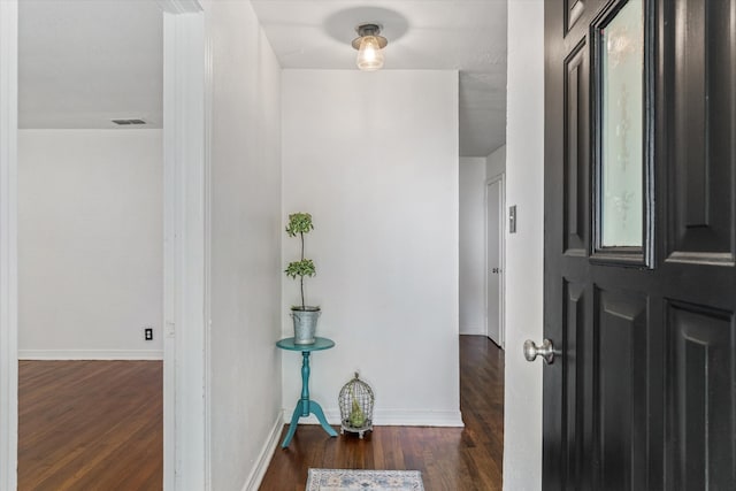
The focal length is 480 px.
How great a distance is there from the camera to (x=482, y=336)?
647 cm

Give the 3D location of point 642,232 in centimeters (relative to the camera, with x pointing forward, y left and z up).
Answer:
(71, -41, 2)

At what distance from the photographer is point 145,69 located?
3.32 metres

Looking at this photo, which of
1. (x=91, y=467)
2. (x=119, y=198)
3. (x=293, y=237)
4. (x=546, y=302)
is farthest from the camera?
(x=119, y=198)

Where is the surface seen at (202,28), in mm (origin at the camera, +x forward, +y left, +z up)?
(1656, 571, 752)

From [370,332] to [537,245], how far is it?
6.91 feet

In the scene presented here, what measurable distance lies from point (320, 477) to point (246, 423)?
20.7 inches

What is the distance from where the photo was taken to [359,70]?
10.7 ft

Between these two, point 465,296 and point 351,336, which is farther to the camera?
point 465,296

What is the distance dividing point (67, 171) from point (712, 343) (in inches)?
224

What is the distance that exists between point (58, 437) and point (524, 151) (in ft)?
10.6

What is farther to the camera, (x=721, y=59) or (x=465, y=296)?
(x=465, y=296)

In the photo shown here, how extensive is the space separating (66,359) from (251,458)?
364 centimetres

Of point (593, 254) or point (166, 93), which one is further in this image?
point (166, 93)

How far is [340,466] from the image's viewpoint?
2621 millimetres

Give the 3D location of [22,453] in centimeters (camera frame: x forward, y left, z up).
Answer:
(277, 200, -121)

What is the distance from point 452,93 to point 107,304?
4.06m

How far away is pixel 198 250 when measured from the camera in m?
1.65

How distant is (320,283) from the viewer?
3297 millimetres

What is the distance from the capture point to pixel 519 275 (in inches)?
60.3

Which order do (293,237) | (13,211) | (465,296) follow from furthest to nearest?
(465,296) → (293,237) → (13,211)

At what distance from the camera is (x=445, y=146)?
3285 mm

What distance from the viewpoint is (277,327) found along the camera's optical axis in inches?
124
